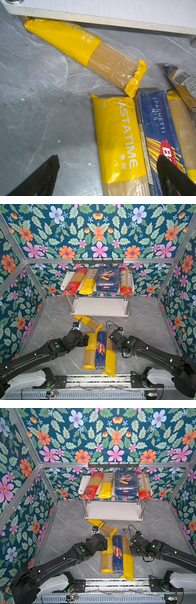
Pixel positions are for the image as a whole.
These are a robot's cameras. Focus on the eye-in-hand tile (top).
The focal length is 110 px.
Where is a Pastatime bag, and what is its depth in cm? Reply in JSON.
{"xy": [118, 135], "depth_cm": 20.1}
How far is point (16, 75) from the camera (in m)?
0.223
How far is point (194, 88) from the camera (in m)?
0.225
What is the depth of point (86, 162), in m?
0.204
